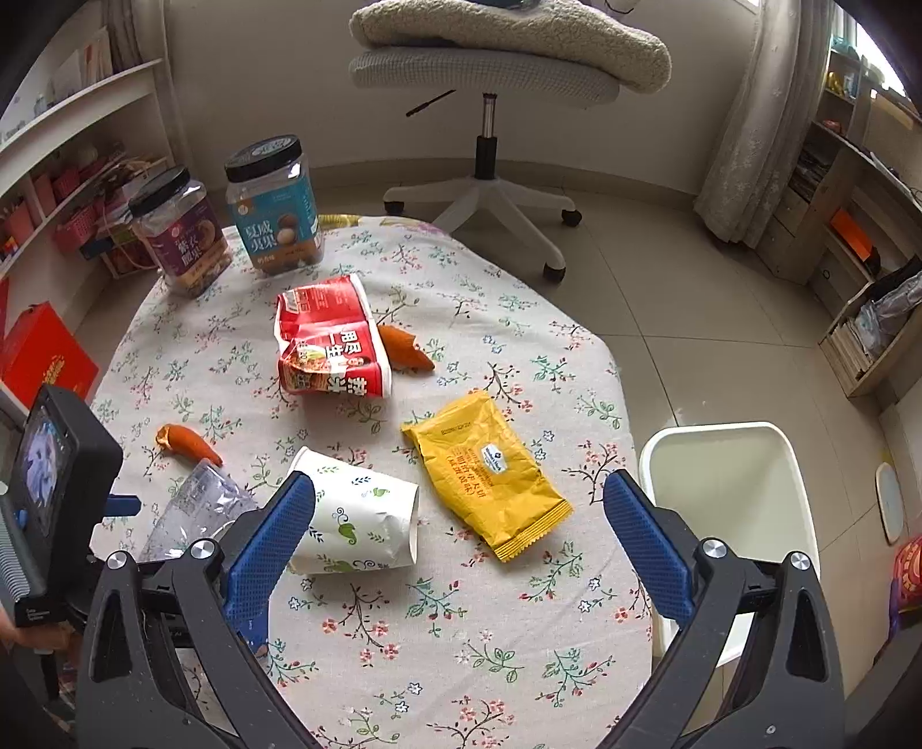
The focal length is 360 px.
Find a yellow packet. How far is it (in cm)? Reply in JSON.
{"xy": [484, 472], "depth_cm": 25.1}
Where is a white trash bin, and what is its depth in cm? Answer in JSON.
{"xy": [732, 495], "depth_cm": 33.5}
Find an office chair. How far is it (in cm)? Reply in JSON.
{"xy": [490, 86], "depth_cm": 43.0}
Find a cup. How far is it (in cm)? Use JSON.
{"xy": [358, 518], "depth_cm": 18.7}
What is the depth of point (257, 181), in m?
0.290
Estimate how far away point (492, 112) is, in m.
0.652
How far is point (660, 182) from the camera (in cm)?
110.6
